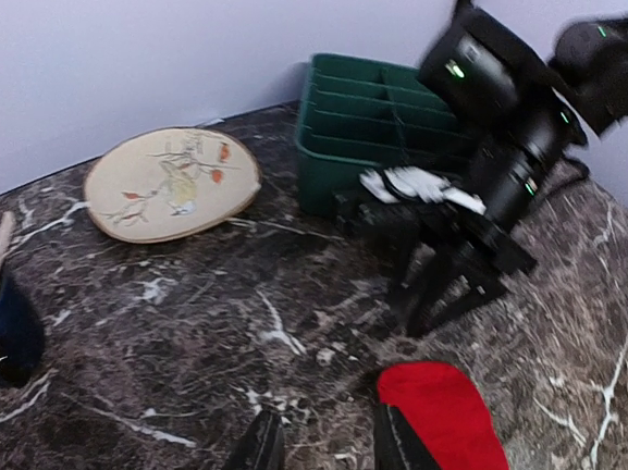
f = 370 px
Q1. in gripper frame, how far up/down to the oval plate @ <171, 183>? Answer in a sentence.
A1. The gripper's vertical error to the oval plate @ <171, 183>, expressed in its own frame, is 3.2 cm down.

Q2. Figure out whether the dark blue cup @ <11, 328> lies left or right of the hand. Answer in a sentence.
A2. To line up with the dark blue cup @ <11, 328>, the gripper must shift left.

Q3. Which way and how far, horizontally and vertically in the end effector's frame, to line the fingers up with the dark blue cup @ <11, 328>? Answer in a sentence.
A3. In the gripper frame, pointing the fingers straight at the dark blue cup @ <11, 328> calls for a shift of 22.3 cm to the left and 6.2 cm down.

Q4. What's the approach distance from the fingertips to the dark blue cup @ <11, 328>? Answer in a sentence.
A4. In the gripper's forward direction, the gap from the tips to the dark blue cup @ <11, 328> measures 8.8 cm.

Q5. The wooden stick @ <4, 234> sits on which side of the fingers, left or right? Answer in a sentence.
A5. From the hand's current position, the wooden stick @ <4, 234> is to the left.

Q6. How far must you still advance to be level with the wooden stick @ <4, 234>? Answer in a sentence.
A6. The along-axis distance from the fingertips to the wooden stick @ <4, 234> works out to 11.5 cm.

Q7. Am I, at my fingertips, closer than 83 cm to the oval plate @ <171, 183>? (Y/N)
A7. Y

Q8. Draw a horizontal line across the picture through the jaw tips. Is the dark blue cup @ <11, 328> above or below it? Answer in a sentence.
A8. The dark blue cup @ <11, 328> appears above the jaw tips in the picture.

